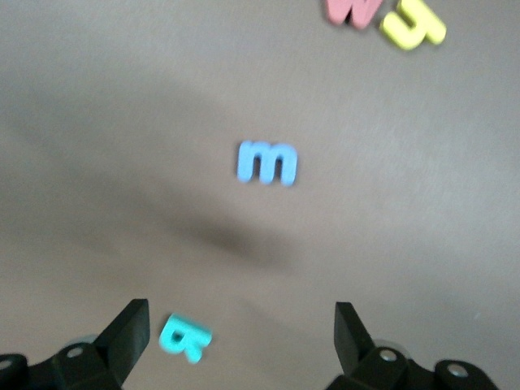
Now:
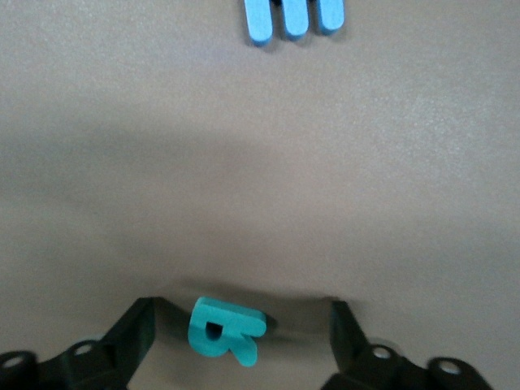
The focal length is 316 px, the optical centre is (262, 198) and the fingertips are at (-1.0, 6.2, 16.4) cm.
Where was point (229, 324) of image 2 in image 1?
[188, 335]
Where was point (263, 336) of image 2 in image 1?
[207, 345]
